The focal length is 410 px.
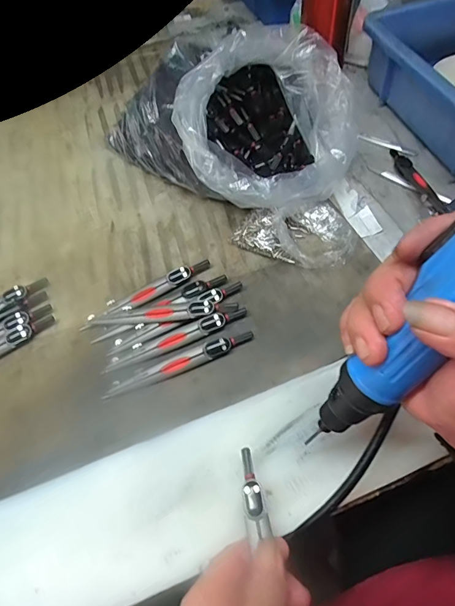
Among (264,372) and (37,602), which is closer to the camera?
(37,602)

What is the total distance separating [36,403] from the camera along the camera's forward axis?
344mm

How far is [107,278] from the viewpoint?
405mm

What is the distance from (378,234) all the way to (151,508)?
0.32m

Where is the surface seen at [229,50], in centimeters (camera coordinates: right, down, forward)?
(0.2, -23.6, 38.2)

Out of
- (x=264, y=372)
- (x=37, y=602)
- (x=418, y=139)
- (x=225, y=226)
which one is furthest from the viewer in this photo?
(x=418, y=139)

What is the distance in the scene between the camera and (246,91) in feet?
1.47

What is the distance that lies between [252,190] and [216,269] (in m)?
0.08

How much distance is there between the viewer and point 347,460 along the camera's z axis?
282 mm

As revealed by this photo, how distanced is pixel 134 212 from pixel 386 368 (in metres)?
0.34

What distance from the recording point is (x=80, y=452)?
12.43 inches

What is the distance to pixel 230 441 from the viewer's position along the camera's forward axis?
30.8 centimetres

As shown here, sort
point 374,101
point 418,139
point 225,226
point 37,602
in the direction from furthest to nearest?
point 374,101 → point 418,139 → point 225,226 → point 37,602

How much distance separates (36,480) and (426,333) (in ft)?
0.95

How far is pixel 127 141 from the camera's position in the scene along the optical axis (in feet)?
1.52

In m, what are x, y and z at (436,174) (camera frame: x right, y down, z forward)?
(0.227, -0.140, 0.445)

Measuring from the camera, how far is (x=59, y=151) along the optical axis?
0.52 m

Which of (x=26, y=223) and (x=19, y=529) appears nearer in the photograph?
(x=19, y=529)

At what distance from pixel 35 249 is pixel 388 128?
0.43m

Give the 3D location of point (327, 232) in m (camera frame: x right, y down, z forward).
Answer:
(0.099, -0.070, 0.403)

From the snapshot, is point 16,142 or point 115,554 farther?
point 16,142

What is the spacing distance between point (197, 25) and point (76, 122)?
0.912ft

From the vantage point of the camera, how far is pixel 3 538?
0.921 ft
